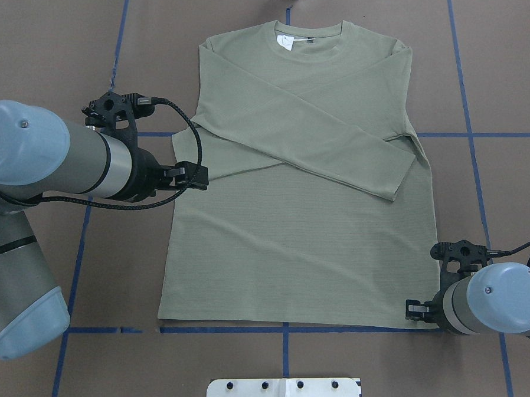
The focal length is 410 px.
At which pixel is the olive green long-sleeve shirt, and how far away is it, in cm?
(306, 176), 86.5 cm
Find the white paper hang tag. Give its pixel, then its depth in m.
(284, 40), 0.982 m
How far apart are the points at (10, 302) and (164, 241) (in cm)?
40.7
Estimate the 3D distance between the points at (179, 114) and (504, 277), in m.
0.72
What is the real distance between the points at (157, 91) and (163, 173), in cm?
44.4
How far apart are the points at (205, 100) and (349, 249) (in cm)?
44.3
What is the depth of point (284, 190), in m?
0.85
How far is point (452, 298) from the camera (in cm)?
55.7
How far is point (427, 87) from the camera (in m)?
0.94
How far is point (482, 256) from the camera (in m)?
0.62
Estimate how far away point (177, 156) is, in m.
0.87
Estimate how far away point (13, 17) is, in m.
1.00
